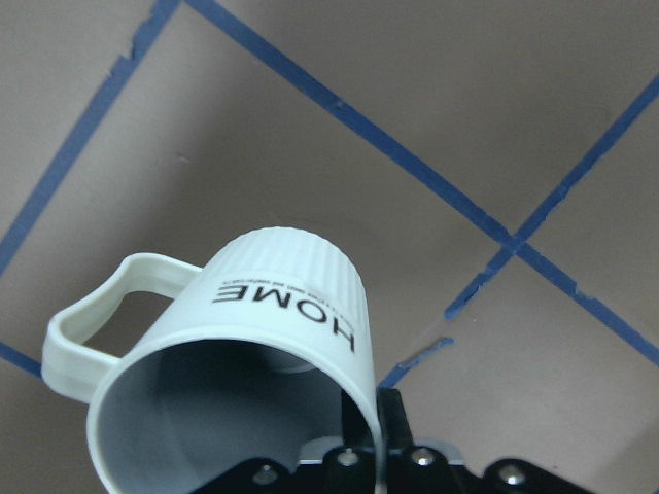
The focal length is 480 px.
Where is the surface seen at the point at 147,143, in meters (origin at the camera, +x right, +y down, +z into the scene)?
(-0.102, -0.058, 0.263)

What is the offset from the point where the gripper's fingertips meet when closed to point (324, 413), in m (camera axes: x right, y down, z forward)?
(-0.016, 0.011, 0.038)

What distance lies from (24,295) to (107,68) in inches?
5.64

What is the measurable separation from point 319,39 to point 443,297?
6.70 inches

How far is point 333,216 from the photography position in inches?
11.15

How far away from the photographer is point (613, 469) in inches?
14.13

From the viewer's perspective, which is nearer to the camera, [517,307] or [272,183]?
[272,183]

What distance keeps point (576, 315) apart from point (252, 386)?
0.223 meters

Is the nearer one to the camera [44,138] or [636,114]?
[44,138]

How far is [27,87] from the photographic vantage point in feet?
0.820

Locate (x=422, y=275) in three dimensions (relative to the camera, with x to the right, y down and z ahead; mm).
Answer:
(57, 16, 299)

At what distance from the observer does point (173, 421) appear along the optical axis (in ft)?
0.563

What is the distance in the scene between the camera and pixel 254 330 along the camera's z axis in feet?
0.399

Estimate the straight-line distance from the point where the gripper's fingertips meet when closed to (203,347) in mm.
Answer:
82

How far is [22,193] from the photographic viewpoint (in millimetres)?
266

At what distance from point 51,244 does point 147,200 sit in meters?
0.062

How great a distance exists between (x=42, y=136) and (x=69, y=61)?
4.3 cm

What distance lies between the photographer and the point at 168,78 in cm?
25.4

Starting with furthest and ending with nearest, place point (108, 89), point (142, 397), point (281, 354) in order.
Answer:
point (108, 89), point (281, 354), point (142, 397)

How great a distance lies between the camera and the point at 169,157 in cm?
26.6

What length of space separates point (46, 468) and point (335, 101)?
1.007ft

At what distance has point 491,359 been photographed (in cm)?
32.1

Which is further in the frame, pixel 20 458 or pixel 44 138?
pixel 20 458

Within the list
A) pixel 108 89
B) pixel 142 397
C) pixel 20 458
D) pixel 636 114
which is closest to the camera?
pixel 142 397

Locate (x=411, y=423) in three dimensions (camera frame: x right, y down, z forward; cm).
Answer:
(5.5, 12.1, 33.2)

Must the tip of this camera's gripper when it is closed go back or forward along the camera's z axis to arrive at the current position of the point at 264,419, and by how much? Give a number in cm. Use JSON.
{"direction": "forward", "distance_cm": 3.7}

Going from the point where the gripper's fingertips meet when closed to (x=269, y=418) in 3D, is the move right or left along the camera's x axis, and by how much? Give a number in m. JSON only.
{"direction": "left", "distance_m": 0.039}
